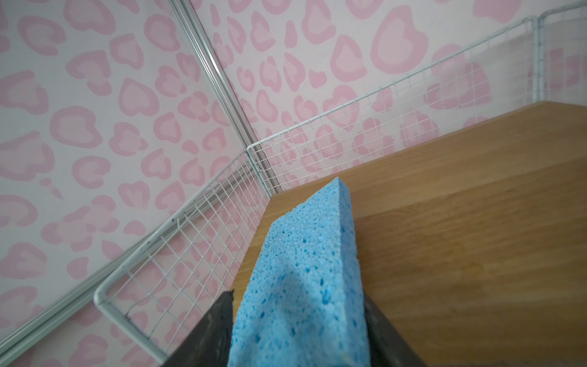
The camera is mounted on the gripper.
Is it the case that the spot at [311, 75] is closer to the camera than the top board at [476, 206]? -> No
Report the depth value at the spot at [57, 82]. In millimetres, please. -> Approximately 364 millimetres.
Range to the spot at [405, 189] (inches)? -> Estimated at 6.7 inches.
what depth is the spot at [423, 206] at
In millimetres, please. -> Its depth is about 146 millimetres.
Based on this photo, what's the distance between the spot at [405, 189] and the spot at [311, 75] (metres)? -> The distance is about 0.291 metres.
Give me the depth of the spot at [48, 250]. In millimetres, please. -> Its depth is about 361 millimetres.
